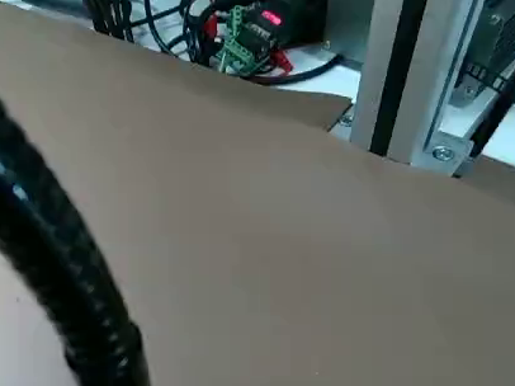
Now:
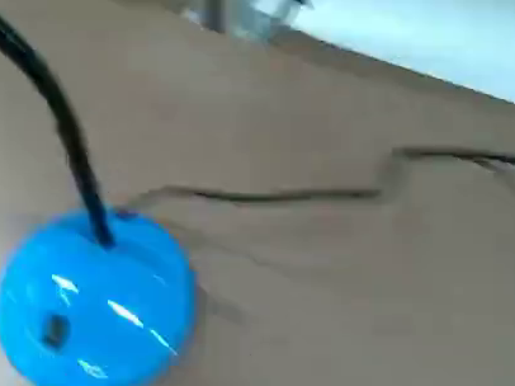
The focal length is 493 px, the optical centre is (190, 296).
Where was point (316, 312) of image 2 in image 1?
out of view
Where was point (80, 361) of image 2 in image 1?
out of view
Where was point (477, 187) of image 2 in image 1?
out of view
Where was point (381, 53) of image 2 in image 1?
out of view
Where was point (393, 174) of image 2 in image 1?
out of view
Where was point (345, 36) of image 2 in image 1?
out of view
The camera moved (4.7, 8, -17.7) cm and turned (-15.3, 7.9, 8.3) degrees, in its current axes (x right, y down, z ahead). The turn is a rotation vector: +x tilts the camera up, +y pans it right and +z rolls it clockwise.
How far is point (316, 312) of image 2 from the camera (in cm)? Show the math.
Same point in image 1: out of view, so can't triangulate
Depth by eye ≈ 34.5 cm
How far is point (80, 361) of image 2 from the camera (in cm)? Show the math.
Same point in image 1: out of view, so can't triangulate
Depth by eye ≈ 32.4 cm
